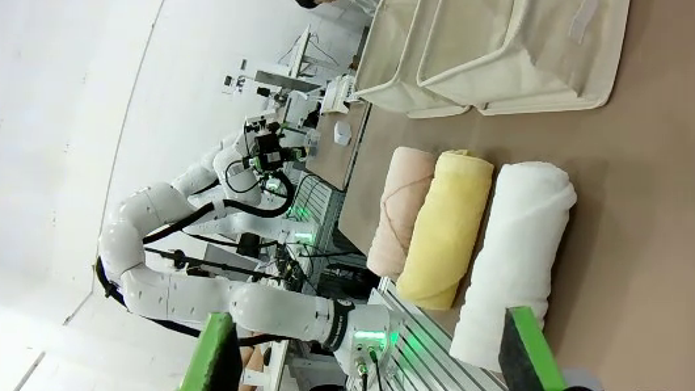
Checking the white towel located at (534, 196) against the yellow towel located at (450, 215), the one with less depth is the white towel.
